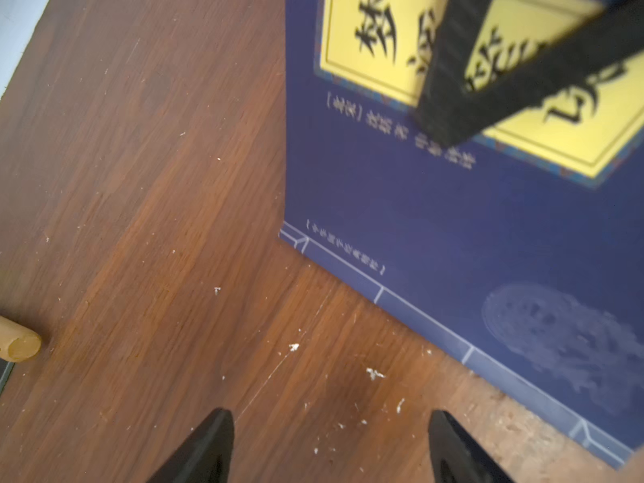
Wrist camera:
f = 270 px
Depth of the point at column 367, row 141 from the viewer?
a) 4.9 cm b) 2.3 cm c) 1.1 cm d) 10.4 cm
d
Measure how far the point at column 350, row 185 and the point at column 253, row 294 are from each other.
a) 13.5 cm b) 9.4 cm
b
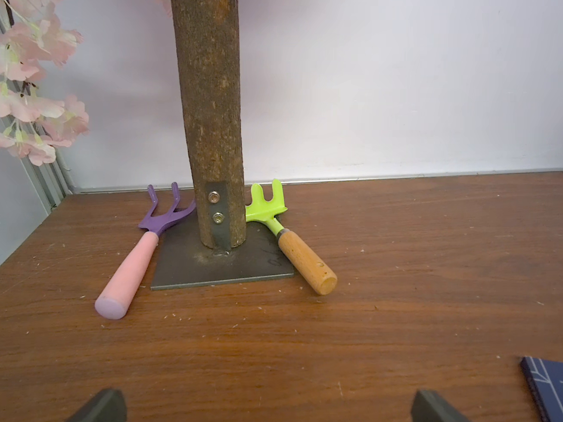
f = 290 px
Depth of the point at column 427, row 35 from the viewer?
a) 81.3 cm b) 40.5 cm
b
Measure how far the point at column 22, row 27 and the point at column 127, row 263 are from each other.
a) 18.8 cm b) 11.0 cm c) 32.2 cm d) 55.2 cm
a
